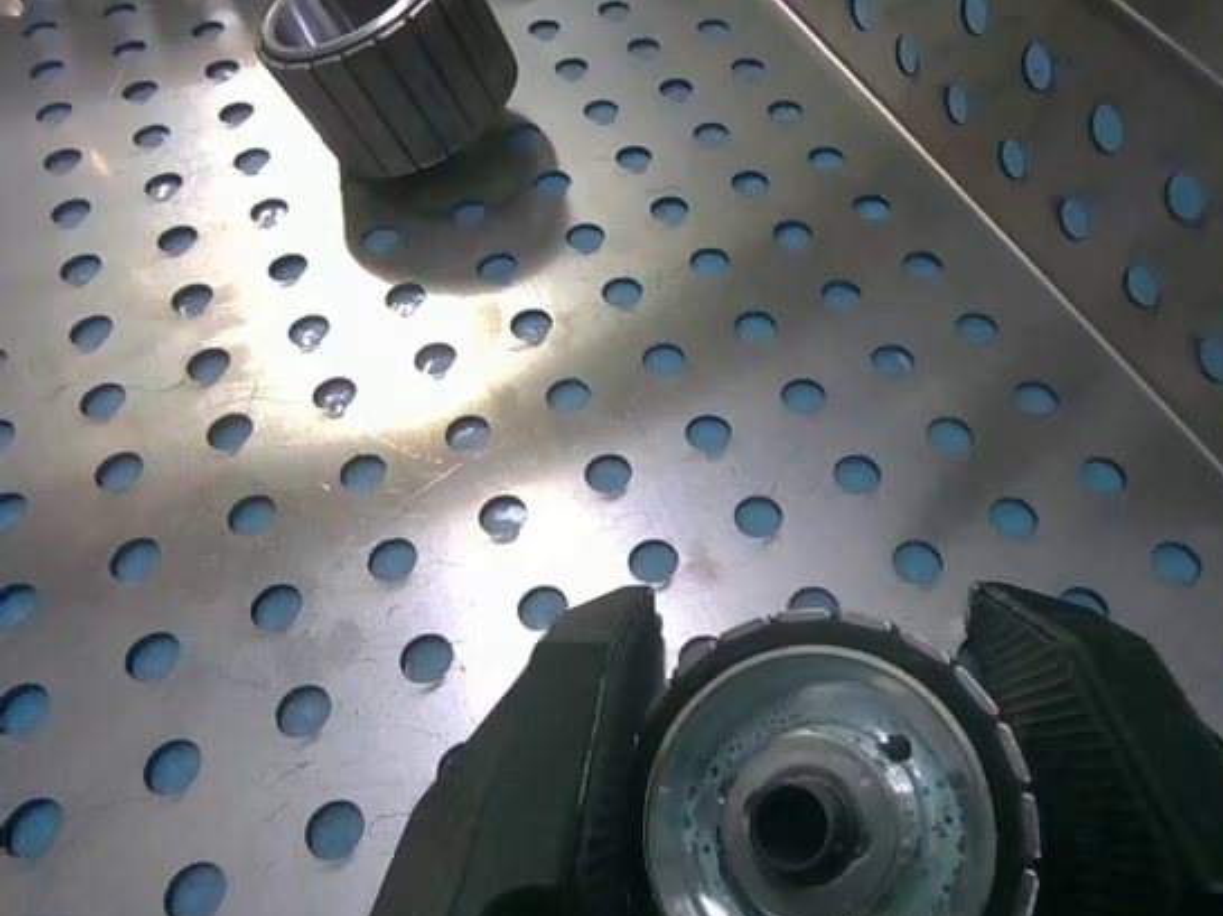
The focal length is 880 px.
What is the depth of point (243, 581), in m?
0.119
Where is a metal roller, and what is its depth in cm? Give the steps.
Position in the image: (399, 81)
Opposite edges: (285, 87), (511, 87)
Apparent size = 511 - 285 = 226 px
Physical size ≈ 3.7 cm
Distance from the camera = focal length · physical size / apparent size = 880 · 3.7 / 226 = 14.4 cm
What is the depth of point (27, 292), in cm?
14.7
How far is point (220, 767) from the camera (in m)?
0.106
